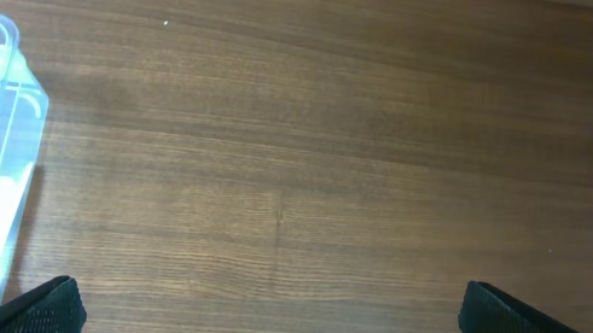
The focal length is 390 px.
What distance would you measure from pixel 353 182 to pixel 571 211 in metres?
0.251

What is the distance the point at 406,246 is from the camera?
0.395 m

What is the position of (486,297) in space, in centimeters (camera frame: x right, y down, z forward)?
(4.1, 2.8, 8.9)

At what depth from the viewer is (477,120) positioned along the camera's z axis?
462 mm

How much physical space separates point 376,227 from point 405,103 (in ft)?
0.488

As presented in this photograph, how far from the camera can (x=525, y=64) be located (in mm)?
506

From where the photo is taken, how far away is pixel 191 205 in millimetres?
360

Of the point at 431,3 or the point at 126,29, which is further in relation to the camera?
the point at 431,3

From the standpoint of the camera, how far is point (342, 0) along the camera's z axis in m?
0.476

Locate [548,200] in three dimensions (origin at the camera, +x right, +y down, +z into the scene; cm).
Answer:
(27.6, 3.7, 44.8)

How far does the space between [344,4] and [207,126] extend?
23.3 cm

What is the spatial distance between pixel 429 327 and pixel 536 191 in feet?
0.659

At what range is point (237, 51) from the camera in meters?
0.422

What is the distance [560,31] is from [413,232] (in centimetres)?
36.7

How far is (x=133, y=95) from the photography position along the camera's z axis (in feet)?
1.248

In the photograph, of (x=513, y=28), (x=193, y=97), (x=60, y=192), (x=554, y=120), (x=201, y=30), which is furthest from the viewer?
(x=513, y=28)

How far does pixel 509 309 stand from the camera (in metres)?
0.081

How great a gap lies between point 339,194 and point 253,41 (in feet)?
0.636

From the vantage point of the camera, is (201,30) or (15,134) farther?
(201,30)

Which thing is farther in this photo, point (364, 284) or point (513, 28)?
point (513, 28)

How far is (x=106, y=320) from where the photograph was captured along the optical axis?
0.316 m

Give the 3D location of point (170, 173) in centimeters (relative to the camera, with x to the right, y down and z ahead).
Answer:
(-12.0, 0.6, 36.5)

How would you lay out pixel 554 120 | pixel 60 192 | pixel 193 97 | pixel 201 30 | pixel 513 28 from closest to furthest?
pixel 60 192
pixel 193 97
pixel 201 30
pixel 554 120
pixel 513 28
